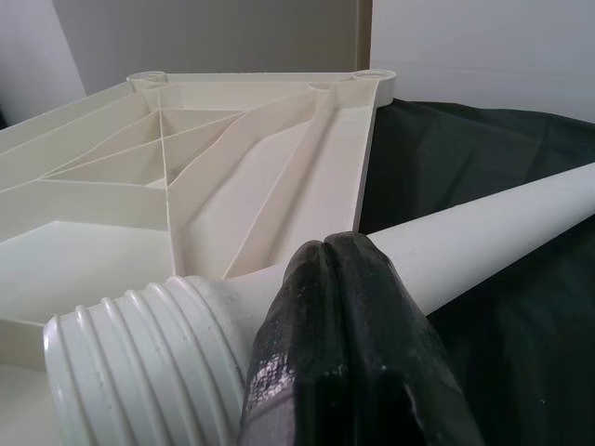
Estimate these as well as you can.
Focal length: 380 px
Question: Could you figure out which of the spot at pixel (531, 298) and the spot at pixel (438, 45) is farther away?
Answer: Looks like the spot at pixel (438, 45).

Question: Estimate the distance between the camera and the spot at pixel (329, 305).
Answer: Looks like 63 mm.

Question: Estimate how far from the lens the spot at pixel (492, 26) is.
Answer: It's roughly 409 mm from the lens.

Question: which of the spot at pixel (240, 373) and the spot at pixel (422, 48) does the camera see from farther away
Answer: The spot at pixel (422, 48) is the farther one.

